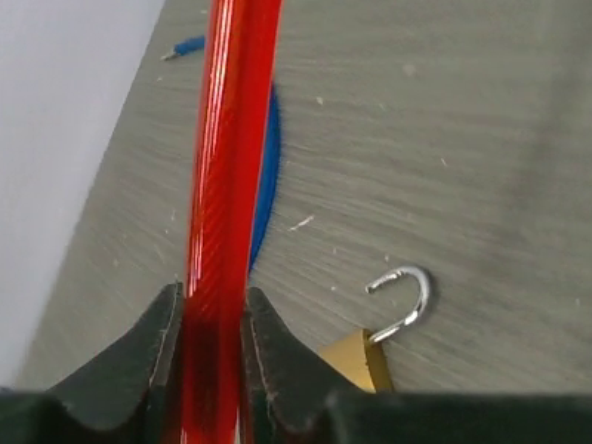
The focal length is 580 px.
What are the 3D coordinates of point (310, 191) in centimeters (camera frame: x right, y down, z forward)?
(0.9, -2.1, 41.7)

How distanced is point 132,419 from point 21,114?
76.6 centimetres

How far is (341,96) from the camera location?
42.4 cm

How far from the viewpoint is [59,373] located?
0.639 metres

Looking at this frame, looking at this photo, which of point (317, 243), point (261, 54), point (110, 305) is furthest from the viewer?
point (110, 305)

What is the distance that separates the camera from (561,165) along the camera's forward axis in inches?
11.45

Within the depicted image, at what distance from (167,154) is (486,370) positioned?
0.408 metres

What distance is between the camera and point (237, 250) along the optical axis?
0.112 m

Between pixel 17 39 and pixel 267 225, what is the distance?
0.486 m

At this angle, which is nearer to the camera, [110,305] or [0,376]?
[110,305]

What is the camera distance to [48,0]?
0.715 meters

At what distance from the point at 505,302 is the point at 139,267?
0.381 metres

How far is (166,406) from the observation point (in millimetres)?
83

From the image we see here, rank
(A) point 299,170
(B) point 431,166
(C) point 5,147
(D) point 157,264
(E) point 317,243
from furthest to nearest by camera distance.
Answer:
(C) point 5,147
(D) point 157,264
(A) point 299,170
(E) point 317,243
(B) point 431,166

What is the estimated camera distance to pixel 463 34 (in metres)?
0.359

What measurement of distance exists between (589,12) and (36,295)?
2.435 feet

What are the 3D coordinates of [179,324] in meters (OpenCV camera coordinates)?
(-0.023, 0.020, 0.113)

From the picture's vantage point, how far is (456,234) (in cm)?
32.0

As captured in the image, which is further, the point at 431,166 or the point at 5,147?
the point at 5,147

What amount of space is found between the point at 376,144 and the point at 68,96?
0.533 m

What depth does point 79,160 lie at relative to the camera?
0.786 meters

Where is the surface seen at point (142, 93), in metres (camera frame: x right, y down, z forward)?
(-0.189, -0.158, 0.700)

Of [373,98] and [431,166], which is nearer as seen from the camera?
[431,166]
